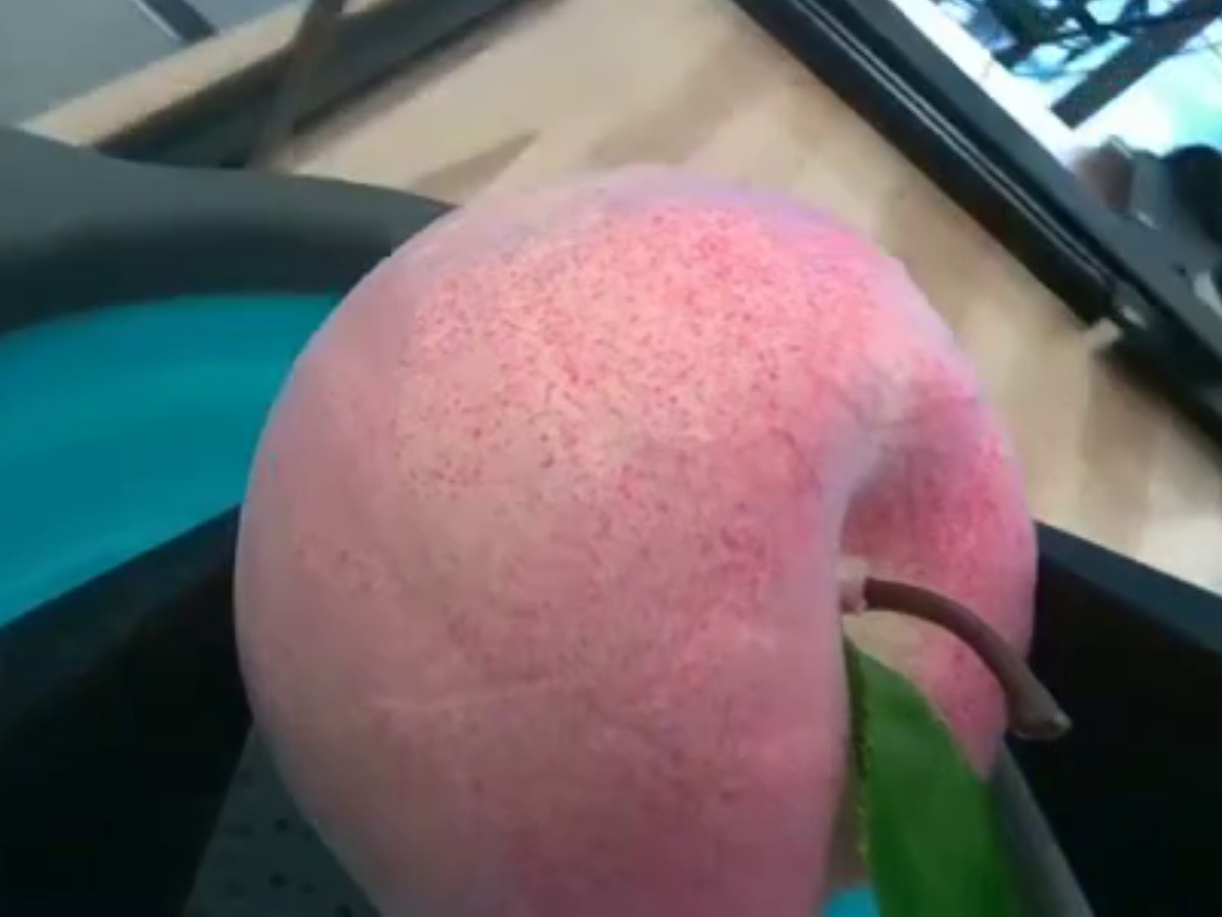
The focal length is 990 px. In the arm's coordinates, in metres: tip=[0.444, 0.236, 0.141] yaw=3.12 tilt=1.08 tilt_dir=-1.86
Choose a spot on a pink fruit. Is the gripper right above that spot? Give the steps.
Pink fruit: at (612, 551)
Where the gripper would land: (636, 550)
Gap right in the image ≈ -0.021 m
Gap up in the image ≈ -0.019 m
Image right, in the arm's axes = (cos(yaw), sin(yaw)) = (cos(3.12), sin(3.12)) = (-1.000, 0.022)
Image up, in the arm's axes = (-sin(yaw), cos(yaw)) = (-0.022, -1.000)
Move = gap right · image right + gap up · image up = -0.021 · (-1.000, 0.022) + (-0.019) · (-0.022, -1.000) = (0.021, 0.019) m
New position = tip + move = (0.444, 0.236) + (0.021, 0.019) = (0.465, 0.255) m
Distance to move = √(0.021² + 0.019²) = 0.028 m
Lined up (within 0.02 m)? 0.028 ≥ 0.02, so no
